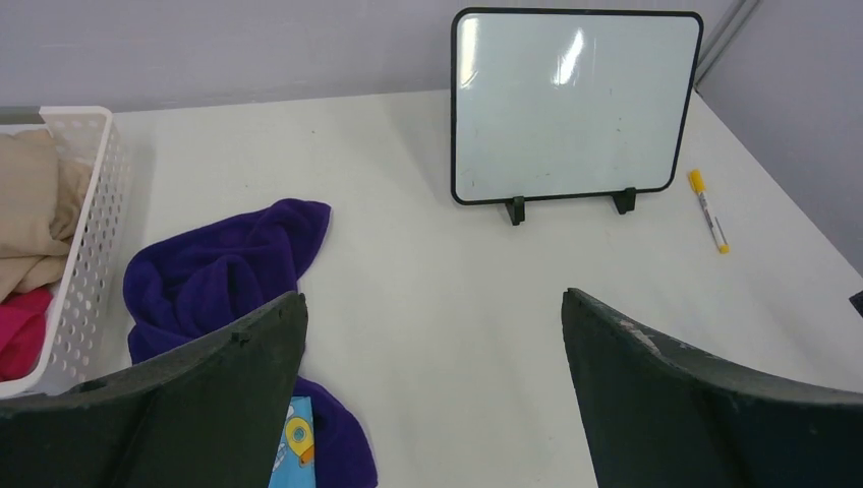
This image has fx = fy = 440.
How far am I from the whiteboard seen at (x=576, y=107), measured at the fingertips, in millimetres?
~429 mm

